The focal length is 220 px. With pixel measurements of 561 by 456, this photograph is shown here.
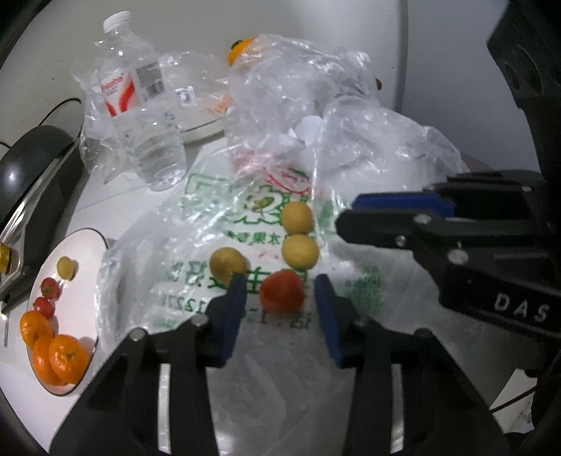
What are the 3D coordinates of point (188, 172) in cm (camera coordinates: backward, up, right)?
(-24.8, 6.9, -11.4)

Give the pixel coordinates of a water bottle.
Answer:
[140,116]

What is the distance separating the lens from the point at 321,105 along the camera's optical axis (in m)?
0.171

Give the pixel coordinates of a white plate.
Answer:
(84, 253)

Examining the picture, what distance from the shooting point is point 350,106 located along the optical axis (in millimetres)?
157

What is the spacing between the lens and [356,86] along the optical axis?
154 millimetres

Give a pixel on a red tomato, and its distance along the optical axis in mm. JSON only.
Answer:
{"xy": [282, 291], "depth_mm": 118}

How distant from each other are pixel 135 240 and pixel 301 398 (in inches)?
5.96

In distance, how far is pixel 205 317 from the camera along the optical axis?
0.078 metres

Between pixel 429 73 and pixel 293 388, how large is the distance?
22.78 inches

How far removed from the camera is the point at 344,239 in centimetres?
10.7

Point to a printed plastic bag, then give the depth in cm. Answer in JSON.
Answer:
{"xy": [224, 225], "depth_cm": 18.2}

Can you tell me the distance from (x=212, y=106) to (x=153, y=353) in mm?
305

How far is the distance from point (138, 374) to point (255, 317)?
90 mm

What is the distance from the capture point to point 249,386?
0.100m

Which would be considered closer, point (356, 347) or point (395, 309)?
point (356, 347)

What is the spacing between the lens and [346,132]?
6.64 inches

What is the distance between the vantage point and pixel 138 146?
18.2cm

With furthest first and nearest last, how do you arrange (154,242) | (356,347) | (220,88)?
(220,88) > (154,242) > (356,347)

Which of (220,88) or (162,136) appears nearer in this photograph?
(162,136)

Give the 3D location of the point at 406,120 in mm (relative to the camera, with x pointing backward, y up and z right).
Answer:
(-158, 101, 120)
